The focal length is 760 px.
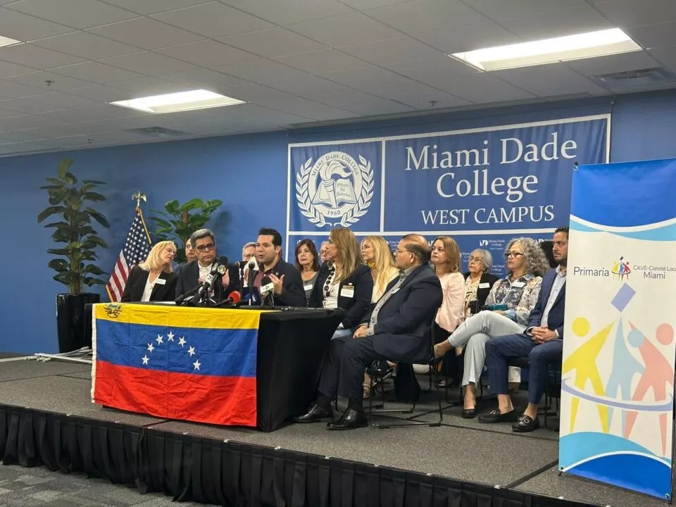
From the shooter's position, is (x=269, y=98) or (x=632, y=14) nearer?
(x=632, y=14)

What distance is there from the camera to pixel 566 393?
347 cm

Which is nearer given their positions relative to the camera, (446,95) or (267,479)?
(267,479)

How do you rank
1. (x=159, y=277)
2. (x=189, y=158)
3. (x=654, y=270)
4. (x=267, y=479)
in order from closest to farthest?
(x=654, y=270) < (x=267, y=479) < (x=159, y=277) < (x=189, y=158)

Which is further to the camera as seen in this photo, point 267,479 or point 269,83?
point 269,83

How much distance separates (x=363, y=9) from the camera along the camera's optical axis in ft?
15.2

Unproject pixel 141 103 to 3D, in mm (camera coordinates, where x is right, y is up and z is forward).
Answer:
(-1963, 1498, 7641)

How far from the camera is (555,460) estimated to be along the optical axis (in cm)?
379

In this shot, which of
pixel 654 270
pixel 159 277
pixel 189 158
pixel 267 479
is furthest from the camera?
pixel 189 158

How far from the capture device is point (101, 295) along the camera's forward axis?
33.6 feet

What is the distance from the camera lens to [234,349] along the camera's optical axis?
14.3 feet

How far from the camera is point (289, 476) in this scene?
3.89 meters

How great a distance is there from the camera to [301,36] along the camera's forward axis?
5207 millimetres

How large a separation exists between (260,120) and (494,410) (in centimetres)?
446

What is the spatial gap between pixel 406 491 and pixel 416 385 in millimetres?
1921

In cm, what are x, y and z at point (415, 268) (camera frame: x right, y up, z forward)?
(48, -9, 476)

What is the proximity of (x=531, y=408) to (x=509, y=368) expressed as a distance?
2.26ft

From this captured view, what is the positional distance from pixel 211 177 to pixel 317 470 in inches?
238

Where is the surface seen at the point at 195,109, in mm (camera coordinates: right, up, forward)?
(-1421, 1435, 7609)

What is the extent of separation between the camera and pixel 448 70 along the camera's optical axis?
596cm

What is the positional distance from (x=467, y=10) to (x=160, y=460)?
10.5ft

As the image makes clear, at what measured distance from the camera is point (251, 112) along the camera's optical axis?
7.73m

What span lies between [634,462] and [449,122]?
15.8ft
